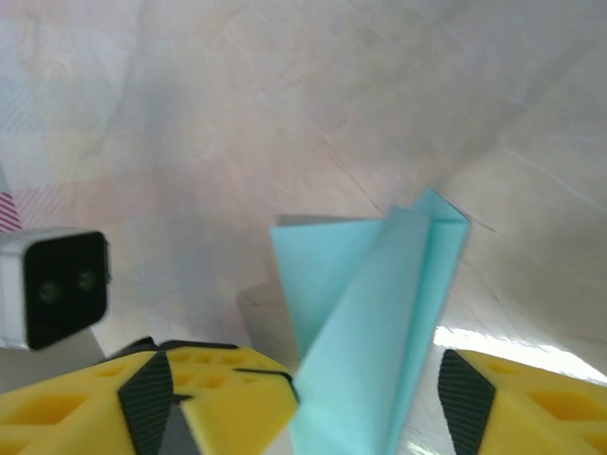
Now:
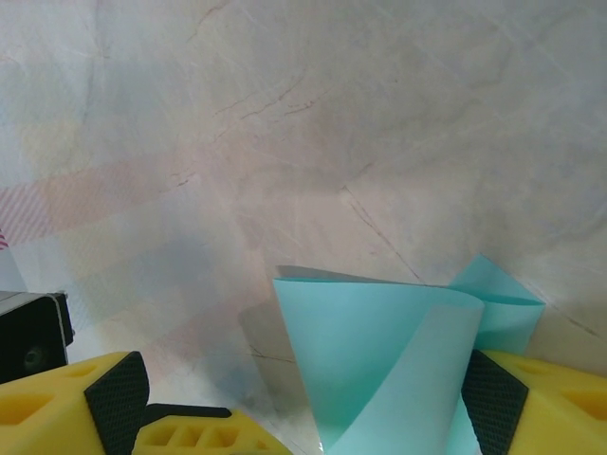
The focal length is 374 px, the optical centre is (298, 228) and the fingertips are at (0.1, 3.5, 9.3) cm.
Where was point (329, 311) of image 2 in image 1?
[312, 248]
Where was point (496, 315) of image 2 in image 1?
[436, 232]
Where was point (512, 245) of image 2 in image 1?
[442, 172]
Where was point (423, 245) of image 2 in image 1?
[380, 179]
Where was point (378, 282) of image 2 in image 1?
[350, 219]
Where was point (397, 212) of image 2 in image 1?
[362, 156]
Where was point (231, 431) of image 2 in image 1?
[237, 358]
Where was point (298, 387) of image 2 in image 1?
[286, 328]
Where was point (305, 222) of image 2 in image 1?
[295, 174]
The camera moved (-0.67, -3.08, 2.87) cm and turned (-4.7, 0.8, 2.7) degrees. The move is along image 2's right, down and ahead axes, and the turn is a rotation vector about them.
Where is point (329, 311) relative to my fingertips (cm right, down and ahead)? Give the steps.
Same point in image 1: (312, 248)
Lens distortion: small
Without the rotation = (312, 248) rotated by (4.7, -0.8, -2.7) degrees = (307, 217)
Disparity in y = 217 - 311 = -94 px
Pixels from centre = 217 - 228 = -11 px
Depth = (focal length * move down - pixels from centre * move ahead) / disparity = (374 * (-3.08) - (-11) * 2.87) / (-94) = (-1151.92 - (-31.57)) / (-94) = -1120.35 / (-94) = 11.9 cm
Right of the camera = (x - centre x) * depth / focal length = (329 - 298) * 11.9 / 374 = 1.0 cm
Down from the camera = (y - centre y) * depth / focal length = (311 - 228) * 11.9 / 374 = 2.6 cm
Offset = (right, down, depth) - fingertips = (1.0, 2.6, 11.9) - (0.1, 3.5, 9.3) = (0.9, -0.9, 2.6) cm
Is that point where the fingertips would close? no
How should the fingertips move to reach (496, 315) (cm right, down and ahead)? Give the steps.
Same point in image 1: (436, 232)
Lens distortion: small
Without the rotation = (436, 232) rotated by (4.7, -0.8, -2.7) degrees = (430, 195)
Disparity in y = 195 - 315 = -120 px
Pixels from centre = 195 - 228 = -33 px
Depth = (focal length * move down - pixels from centre * move ahead) / disparity = (374 * (-3.08) - (-33) * 2.87) / (-120) = (-1151.92 - (-94.71)) / (-120) = -1057.21 / (-120) = 8.8 cm
Right of the camera = (x - centre x) * depth / focal length = (496 - 298) * 8.8 / 374 = 4.7 cm
Down from the camera = (y - centre y) * depth / focal length = (315 - 228) * 8.8 / 374 = 2.0 cm
Offset = (right, down, depth) - fingertips = (4.7, 2.0, 8.8) - (0.1, 3.5, 9.3) = (4.6, -1.5, -0.5) cm
Is that point where the fingertips would close? maybe
